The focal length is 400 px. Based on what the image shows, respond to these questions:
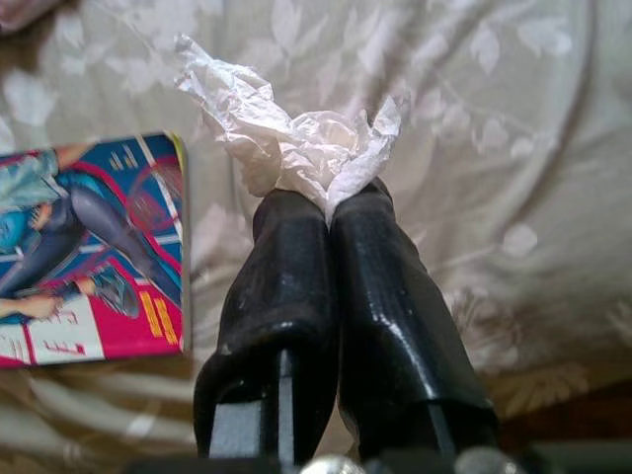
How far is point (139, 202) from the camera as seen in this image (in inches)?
10.83

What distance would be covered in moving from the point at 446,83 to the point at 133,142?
0.23 metres

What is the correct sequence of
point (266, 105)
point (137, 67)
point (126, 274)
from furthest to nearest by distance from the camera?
point (137, 67)
point (126, 274)
point (266, 105)

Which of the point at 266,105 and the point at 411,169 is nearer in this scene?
the point at 266,105

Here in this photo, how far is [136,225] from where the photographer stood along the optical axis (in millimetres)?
272

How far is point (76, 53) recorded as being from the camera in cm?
31.9

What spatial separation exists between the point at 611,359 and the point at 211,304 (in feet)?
0.92

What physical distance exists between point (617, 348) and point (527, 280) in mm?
84

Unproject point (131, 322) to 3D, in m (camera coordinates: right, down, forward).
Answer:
(-0.118, 0.057, 0.257)

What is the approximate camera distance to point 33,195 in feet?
0.93

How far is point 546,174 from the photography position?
0.28 metres

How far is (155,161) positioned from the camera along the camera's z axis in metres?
0.28

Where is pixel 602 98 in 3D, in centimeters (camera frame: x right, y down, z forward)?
(20.6, -9.7, 28.2)

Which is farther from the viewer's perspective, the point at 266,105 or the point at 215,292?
the point at 215,292

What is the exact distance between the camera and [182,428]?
274 mm

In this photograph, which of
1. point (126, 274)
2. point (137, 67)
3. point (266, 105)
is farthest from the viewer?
point (137, 67)

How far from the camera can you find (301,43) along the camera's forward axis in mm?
306

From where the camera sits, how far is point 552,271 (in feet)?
0.88

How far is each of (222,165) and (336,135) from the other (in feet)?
0.70

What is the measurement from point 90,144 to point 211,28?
13.1 cm

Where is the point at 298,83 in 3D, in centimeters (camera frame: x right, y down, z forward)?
(-1.2, -11.4, 30.0)
